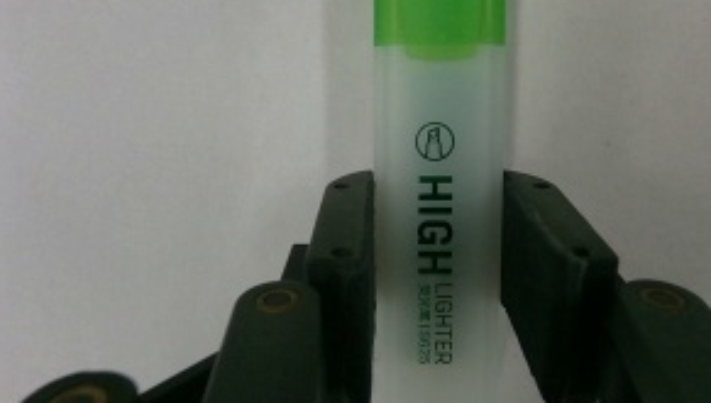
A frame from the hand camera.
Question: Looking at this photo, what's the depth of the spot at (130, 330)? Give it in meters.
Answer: 0.150 m, roughly.

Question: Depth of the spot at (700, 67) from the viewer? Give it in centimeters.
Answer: Somewhere near 11.5 cm.

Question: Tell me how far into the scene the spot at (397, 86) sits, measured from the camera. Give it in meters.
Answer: It's about 0.086 m away.

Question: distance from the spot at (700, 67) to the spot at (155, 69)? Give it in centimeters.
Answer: Straight line: 13.2 cm.

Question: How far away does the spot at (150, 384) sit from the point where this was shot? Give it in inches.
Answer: Looks like 6.0 in.

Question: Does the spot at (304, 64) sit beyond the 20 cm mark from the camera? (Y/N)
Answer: N.

